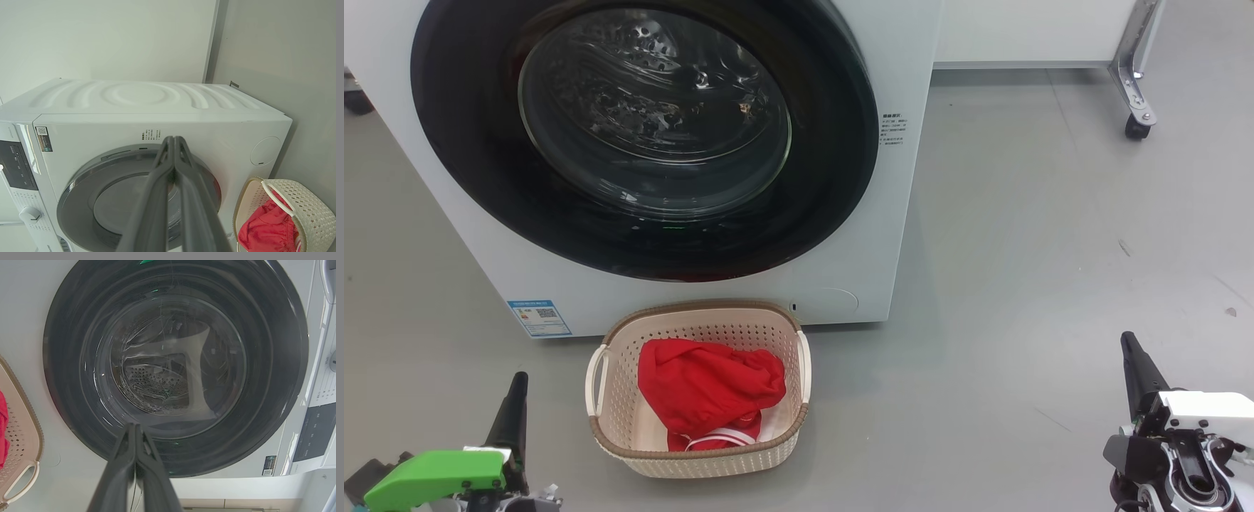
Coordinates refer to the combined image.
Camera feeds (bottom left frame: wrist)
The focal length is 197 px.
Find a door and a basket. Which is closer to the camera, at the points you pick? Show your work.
Door: at (73, 337), depth ≈ 35.1 cm
Basket: at (21, 417), depth ≈ 44.3 cm
Comparison: 35.1 < 44.3
Answer: door
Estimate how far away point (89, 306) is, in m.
0.328
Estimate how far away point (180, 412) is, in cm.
45.7
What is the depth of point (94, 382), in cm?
41.6
